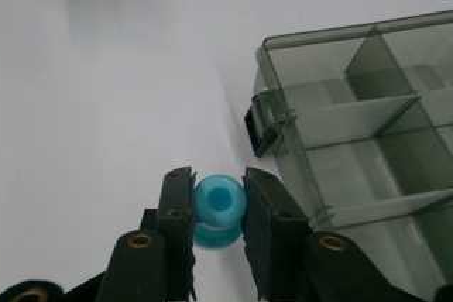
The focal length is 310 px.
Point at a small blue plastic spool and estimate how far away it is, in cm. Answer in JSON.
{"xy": [219, 210], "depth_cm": 9.5}
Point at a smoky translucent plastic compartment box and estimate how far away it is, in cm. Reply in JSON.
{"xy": [383, 134], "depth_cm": 17.5}
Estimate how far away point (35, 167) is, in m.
0.182
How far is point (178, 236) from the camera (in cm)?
7.4
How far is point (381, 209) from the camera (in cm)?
13.4
